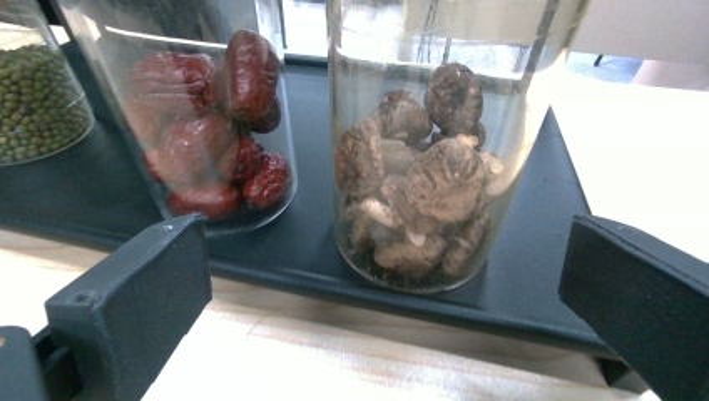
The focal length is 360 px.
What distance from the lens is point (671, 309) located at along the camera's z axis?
65 mm

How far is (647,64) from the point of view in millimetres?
1614

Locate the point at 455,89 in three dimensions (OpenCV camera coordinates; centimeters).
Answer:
(2.5, -2.7, 8.8)

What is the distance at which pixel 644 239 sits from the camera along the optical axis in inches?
2.94

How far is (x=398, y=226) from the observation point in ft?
0.380

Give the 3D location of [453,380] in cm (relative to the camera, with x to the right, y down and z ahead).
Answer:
(3.3, 5.9, 11.9)

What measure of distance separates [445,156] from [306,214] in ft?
0.262

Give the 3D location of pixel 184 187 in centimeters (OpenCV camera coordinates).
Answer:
(-6.4, -0.5, 13.7)

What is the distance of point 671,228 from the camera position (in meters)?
0.173

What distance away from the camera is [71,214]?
16.1 centimetres

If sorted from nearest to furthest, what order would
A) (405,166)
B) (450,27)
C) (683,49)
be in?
(450,27) < (405,166) < (683,49)

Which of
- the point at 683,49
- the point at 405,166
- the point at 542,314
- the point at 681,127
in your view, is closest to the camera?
the point at 405,166

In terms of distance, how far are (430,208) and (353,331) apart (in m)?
0.055

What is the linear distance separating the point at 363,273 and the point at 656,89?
30.6 cm

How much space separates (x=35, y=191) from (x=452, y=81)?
7.69 inches

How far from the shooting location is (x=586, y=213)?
16.5 centimetres

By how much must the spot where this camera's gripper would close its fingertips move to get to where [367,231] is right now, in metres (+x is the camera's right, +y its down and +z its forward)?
(-0.004, 0.004, 0.011)

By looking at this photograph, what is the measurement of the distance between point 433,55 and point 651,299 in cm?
6.6

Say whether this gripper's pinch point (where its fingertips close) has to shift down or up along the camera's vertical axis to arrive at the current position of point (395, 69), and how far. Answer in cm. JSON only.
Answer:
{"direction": "up", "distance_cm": 3.9}

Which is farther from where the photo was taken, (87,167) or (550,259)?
(87,167)

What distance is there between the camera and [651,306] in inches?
2.69

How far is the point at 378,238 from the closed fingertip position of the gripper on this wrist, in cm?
1.2

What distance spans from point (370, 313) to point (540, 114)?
88 millimetres

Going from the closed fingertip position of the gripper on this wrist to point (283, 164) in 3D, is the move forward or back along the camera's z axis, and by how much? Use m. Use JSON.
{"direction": "forward", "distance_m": 0.038}

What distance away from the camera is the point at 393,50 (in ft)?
0.283

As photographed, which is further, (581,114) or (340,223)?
(581,114)

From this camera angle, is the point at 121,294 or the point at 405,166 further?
the point at 405,166
